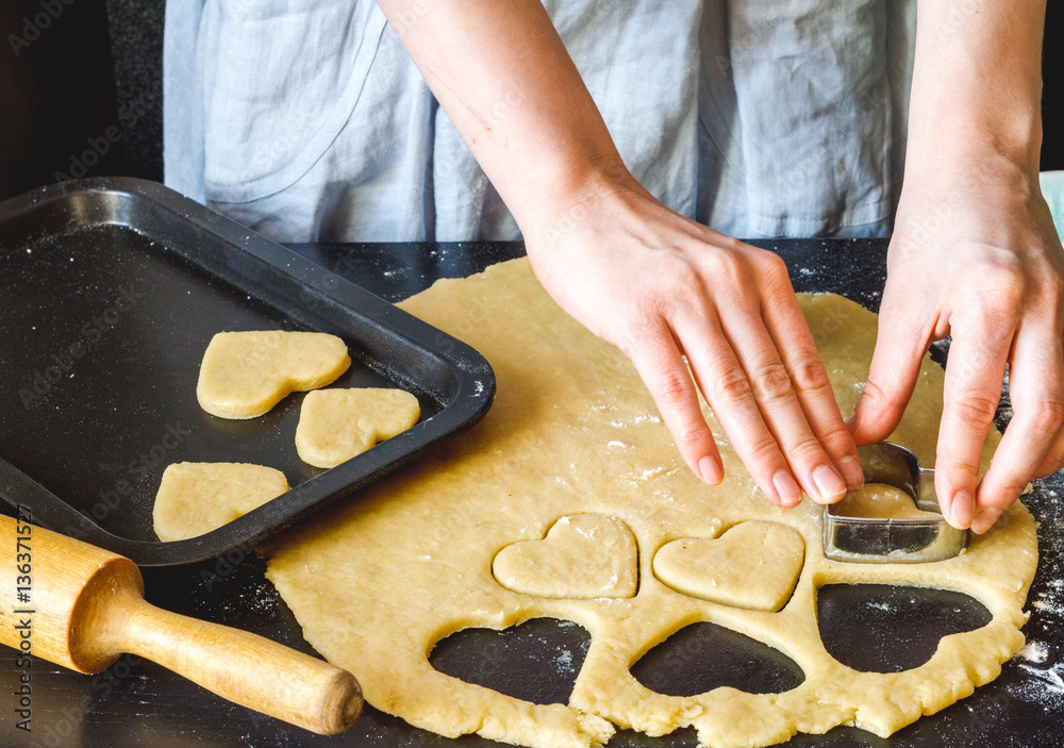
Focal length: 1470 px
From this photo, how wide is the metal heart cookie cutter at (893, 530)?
4.8 cm.

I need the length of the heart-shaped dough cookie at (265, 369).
6.6 cm.

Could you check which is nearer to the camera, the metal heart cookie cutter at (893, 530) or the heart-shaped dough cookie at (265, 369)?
The metal heart cookie cutter.

